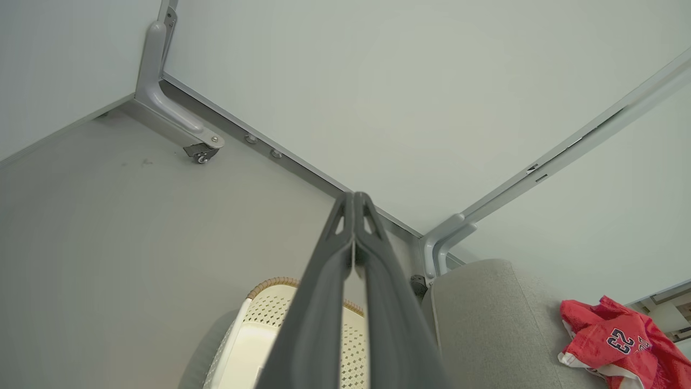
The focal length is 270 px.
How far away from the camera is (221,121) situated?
2.619 feet

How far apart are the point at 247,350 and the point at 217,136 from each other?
1.553ft

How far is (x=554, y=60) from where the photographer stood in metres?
0.573

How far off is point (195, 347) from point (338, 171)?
1.783 ft

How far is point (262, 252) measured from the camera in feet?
2.017

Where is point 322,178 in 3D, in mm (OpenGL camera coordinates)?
(-78, 28, -910)

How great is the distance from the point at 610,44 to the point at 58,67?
1010 millimetres

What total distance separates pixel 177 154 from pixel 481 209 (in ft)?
2.925

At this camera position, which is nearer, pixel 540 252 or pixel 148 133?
pixel 148 133

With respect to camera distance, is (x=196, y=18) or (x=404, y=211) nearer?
(x=196, y=18)

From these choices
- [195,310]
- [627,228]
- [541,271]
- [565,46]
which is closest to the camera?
[195,310]

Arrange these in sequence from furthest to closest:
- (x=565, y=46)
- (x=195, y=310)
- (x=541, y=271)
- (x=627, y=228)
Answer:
(x=541, y=271) → (x=627, y=228) → (x=565, y=46) → (x=195, y=310)

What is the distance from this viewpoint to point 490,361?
49.5 centimetres

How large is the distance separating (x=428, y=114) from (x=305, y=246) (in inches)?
18.40

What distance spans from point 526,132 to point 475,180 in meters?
0.184

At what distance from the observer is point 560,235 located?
89.4cm

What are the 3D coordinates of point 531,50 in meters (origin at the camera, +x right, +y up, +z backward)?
(0.408, 0.299, -0.565)

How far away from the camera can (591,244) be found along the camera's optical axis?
0.906 meters

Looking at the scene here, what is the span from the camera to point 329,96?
667 mm

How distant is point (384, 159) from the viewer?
2.520ft

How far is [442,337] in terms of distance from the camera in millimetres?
607

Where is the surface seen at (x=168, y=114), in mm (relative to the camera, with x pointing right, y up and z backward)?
(-398, 162, -586)

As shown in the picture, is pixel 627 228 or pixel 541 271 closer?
pixel 627 228
